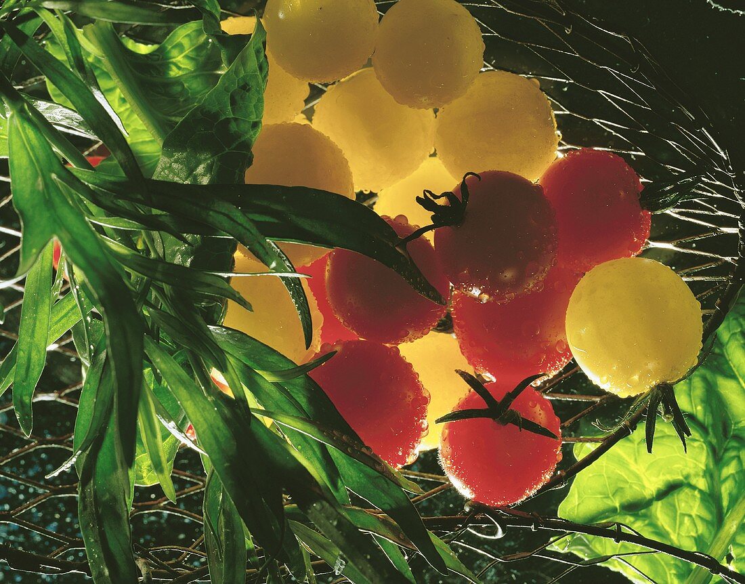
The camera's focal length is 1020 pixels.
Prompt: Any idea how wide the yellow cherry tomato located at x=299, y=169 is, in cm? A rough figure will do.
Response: 2 cm

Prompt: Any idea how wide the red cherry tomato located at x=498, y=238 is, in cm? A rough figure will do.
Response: 3 cm

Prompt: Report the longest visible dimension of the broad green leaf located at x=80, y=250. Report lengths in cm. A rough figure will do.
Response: 7 cm

